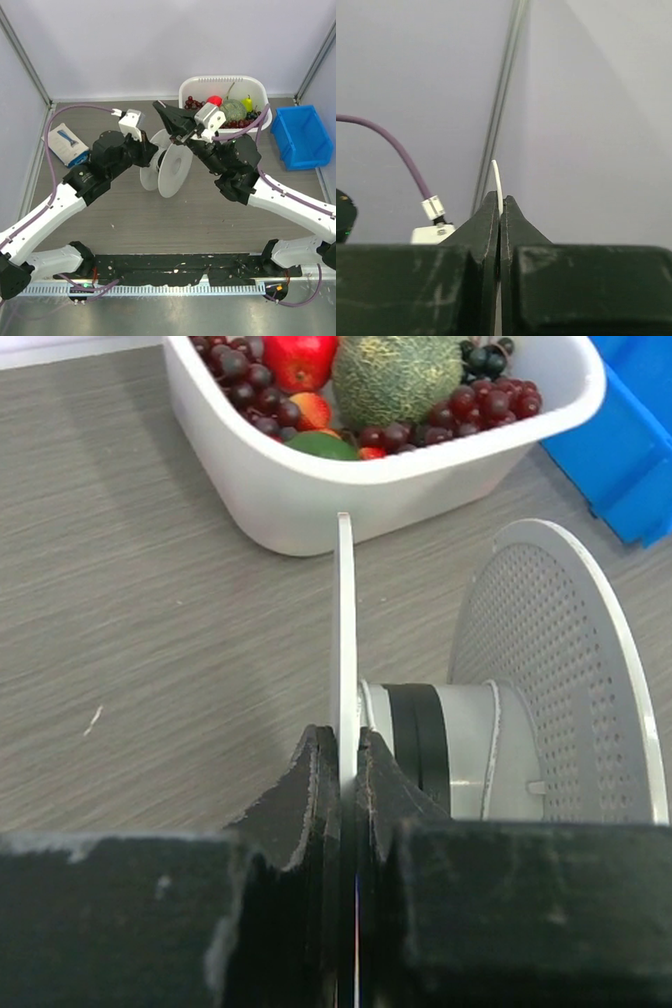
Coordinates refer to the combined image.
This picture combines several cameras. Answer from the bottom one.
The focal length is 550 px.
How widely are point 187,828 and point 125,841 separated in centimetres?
37.7

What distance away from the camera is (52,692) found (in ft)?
1.311

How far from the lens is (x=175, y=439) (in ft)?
1.655

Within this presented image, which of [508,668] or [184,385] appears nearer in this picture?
[508,668]

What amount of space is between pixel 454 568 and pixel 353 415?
16.8 cm

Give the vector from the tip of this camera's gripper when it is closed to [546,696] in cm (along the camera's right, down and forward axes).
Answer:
(6.0, -1.2, 1.2)

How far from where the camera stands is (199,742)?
0.411 m

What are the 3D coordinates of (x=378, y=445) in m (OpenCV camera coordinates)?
(0.036, -0.191, 0.463)

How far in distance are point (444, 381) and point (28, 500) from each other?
359 mm

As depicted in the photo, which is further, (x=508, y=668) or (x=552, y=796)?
(x=508, y=668)

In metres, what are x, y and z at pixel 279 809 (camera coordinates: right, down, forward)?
(-0.009, 0.022, 0.090)

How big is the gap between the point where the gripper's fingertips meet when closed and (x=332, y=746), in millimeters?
23

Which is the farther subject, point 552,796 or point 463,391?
point 463,391

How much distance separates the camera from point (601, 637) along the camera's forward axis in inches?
5.15

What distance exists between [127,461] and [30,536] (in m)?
0.108

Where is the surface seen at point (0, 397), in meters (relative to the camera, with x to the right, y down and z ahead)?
(-0.286, -0.234, 0.477)

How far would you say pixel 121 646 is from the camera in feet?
1.389

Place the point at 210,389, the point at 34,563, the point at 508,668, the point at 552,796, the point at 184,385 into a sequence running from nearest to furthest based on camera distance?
the point at 552,796 → the point at 508,668 → the point at 210,389 → the point at 184,385 → the point at 34,563

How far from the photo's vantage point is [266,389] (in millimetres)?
454

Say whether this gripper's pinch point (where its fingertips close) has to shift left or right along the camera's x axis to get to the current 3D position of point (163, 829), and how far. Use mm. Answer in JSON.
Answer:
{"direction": "left", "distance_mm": 122}

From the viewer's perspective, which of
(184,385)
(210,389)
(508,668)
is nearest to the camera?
(508,668)

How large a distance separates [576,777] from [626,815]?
25 mm

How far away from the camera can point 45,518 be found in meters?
0.446

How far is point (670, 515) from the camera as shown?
0.533 meters

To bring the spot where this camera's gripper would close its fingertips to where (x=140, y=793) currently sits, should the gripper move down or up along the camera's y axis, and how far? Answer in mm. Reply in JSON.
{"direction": "down", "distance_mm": 66}

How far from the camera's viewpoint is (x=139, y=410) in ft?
1.660

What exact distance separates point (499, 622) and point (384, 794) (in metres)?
0.124
